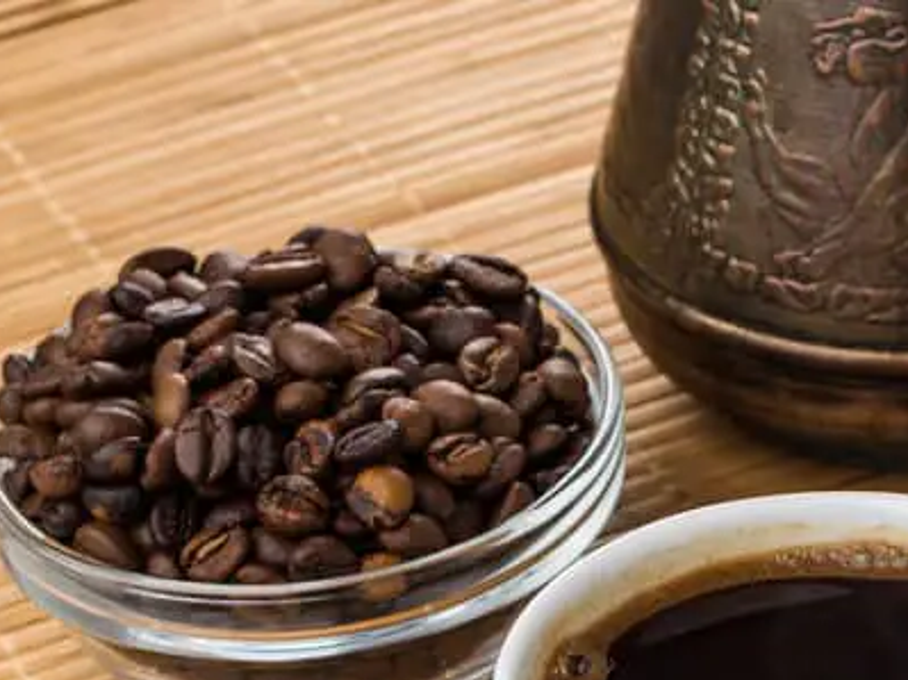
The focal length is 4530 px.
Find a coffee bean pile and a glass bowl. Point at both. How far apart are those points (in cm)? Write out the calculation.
Coffee bean pile: at (292, 412), depth ≈ 65.1 cm
Glass bowl: at (324, 622), depth ≈ 65.0 cm
Offset across the image ≈ 3.0 cm
Depth offset = 65.1 - 65.0 = 0.1 cm
Distance = sqrt(offset across the image^2 + depth offset^2) = sqrt(3.0^2 + 0.1^2) = 3.0 cm
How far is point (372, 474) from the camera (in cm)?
64.8
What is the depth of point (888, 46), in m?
0.67
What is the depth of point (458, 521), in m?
0.66
